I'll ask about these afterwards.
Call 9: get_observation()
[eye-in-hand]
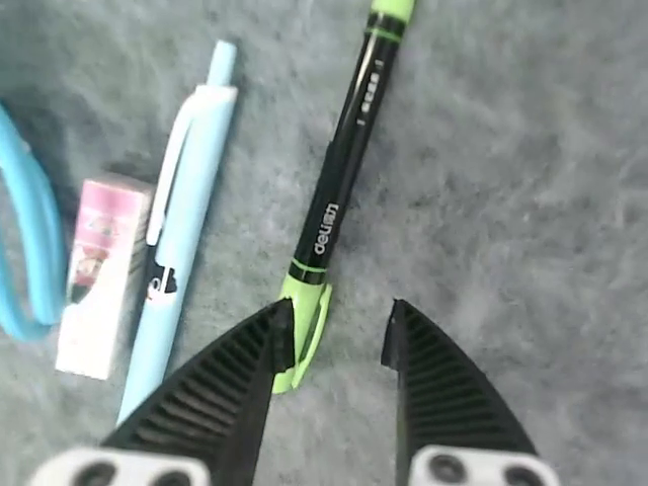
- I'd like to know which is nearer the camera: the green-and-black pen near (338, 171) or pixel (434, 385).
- Pixel (434, 385).
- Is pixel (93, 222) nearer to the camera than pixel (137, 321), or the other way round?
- Pixel (93, 222).
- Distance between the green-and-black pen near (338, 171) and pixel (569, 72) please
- 6.8 cm.
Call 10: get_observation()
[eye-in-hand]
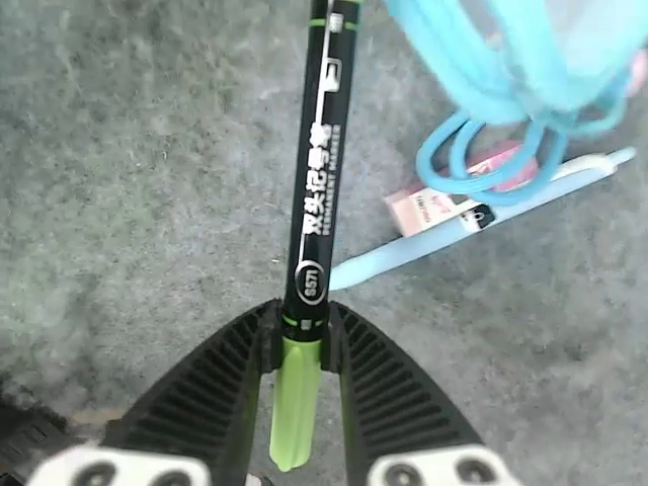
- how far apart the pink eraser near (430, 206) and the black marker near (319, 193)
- 8.1 cm.
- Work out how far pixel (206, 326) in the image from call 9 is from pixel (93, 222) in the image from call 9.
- 4.7 cm.
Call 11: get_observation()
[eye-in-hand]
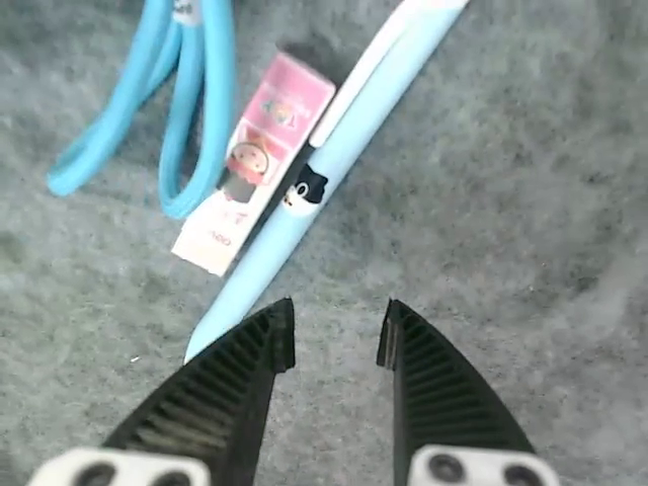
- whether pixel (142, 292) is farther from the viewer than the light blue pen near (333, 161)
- Yes.
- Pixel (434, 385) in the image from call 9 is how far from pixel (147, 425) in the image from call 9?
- 5.6 cm.
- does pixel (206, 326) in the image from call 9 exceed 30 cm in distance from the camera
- No.
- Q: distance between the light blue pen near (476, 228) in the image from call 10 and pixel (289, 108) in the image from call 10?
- 9.0 cm.
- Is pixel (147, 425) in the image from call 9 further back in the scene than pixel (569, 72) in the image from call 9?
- No.
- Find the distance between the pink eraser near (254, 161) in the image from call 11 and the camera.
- 11.2 cm.
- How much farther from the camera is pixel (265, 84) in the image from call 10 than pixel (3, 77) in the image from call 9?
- 4.8 cm.
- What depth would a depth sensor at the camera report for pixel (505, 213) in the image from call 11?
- 13.3 cm.
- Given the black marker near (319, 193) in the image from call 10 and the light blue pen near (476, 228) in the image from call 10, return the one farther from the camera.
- The light blue pen.
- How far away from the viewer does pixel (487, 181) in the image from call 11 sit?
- 12.9 cm.
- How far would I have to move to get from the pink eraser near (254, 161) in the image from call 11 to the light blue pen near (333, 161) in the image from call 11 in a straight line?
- 2.0 cm.
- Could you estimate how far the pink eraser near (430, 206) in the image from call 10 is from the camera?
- 17.8 cm.
